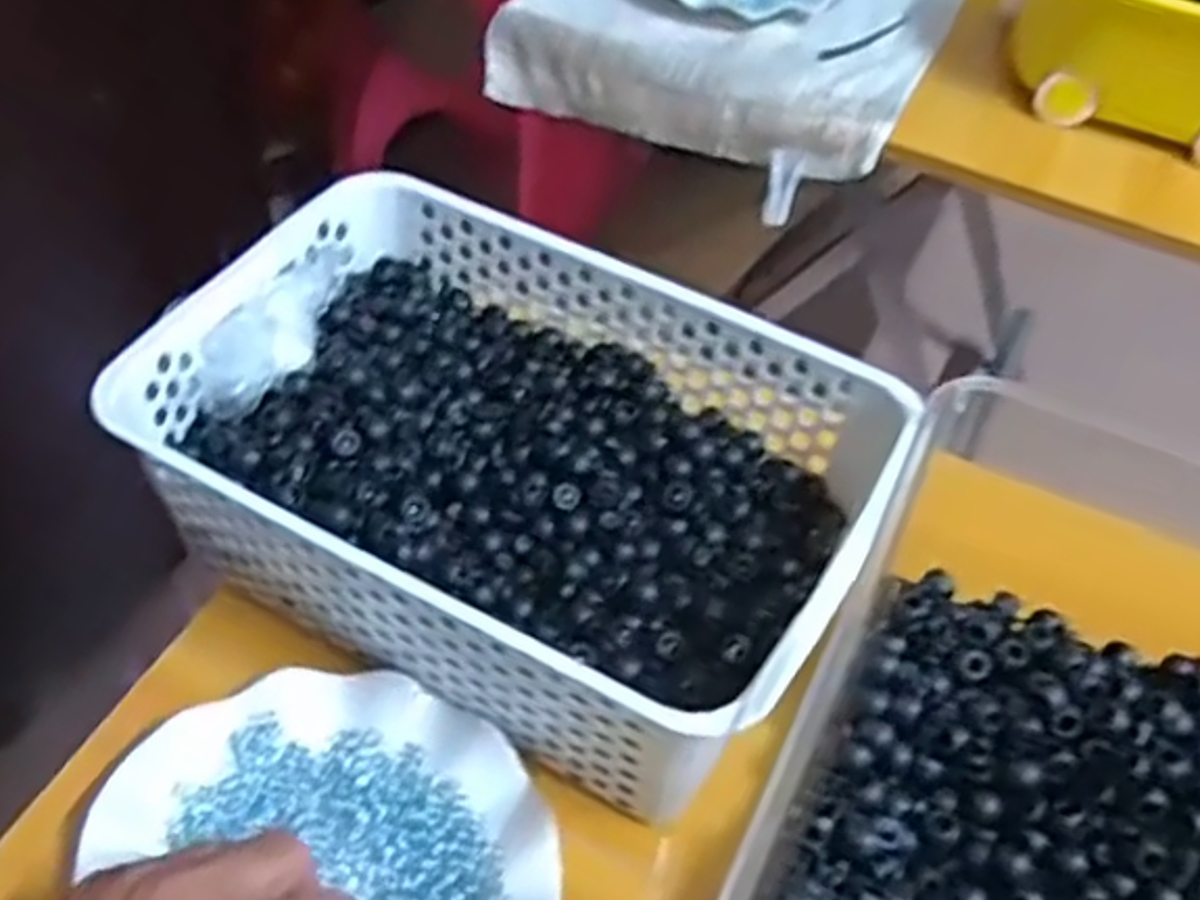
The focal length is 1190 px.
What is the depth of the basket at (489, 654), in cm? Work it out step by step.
Edges: (217, 272), (826, 635)
True span ≈ 32.5 cm
Span in pixels = √((826 - 217)² + (635 - 272)²) = 709 px
Depth = focal length · true span / span in pixels = 1190 · 32.5 / 709 = 54.5 cm
